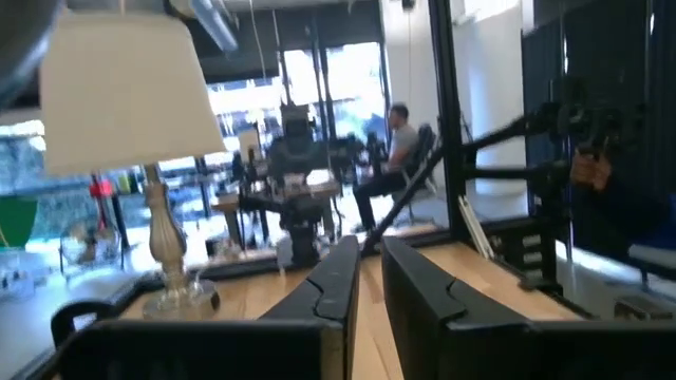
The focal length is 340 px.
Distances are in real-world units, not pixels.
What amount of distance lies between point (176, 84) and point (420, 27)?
4.42 m

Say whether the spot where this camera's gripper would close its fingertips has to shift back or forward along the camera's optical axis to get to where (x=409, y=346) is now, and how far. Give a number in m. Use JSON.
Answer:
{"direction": "back", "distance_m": 0.031}

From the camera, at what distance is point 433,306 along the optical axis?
0.06 m

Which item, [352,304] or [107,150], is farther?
[107,150]

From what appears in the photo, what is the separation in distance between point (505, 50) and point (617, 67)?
1708 millimetres

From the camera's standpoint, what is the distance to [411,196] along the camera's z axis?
77.4cm

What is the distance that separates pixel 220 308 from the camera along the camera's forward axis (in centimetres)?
62.8

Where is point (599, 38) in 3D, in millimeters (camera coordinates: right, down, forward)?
(1606, -959, 2095)

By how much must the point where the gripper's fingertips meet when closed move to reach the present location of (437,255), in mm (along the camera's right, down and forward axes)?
(202, 117, 632)

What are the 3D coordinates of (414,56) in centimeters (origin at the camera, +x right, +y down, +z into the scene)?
(93.8, -172.5, 430.1)

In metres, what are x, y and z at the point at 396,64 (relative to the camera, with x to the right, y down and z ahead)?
(0.709, -1.615, 4.295)

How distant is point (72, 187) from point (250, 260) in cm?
402.5

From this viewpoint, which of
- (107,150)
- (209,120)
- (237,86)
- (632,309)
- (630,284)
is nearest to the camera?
(632,309)

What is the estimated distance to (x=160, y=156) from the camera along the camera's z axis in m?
0.47

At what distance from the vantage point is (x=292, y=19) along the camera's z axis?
4.22 metres

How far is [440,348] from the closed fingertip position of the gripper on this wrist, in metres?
0.05

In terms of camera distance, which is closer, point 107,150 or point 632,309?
point 632,309

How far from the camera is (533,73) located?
268.5 centimetres

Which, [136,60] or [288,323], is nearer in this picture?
[288,323]

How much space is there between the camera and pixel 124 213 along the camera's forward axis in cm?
380.9

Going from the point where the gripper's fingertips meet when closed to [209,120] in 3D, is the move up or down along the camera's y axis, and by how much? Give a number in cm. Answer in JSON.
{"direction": "up", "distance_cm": 13.5}

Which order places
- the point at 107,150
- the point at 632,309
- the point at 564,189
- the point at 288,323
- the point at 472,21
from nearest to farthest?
the point at 288,323 → the point at 632,309 → the point at 107,150 → the point at 564,189 → the point at 472,21

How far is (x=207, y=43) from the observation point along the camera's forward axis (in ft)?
13.74

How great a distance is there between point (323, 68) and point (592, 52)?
9.335 feet

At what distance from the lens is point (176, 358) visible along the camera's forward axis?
3.6 cm

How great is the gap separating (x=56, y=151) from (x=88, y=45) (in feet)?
0.48

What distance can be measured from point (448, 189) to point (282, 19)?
4.16 m
